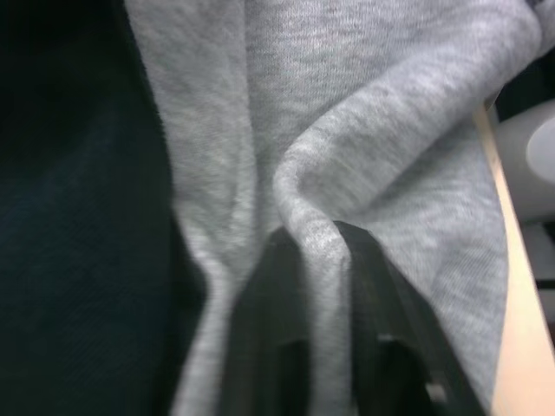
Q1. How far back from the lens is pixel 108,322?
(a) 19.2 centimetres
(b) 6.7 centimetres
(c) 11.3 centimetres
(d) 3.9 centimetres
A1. (b) 6.7 centimetres

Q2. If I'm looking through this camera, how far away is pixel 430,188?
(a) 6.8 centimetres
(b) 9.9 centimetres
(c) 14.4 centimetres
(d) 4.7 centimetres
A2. (b) 9.9 centimetres

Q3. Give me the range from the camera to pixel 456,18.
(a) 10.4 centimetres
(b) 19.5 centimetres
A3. (a) 10.4 centimetres

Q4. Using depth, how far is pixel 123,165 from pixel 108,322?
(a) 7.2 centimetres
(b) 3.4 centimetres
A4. (b) 3.4 centimetres

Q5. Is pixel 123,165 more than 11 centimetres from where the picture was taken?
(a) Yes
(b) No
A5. (b) No

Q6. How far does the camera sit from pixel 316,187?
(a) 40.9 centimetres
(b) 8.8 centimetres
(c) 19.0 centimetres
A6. (b) 8.8 centimetres

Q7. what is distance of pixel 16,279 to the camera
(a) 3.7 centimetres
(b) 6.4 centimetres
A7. (b) 6.4 centimetres

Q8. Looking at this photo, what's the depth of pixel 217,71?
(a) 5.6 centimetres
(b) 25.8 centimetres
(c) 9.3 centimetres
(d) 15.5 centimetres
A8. (c) 9.3 centimetres

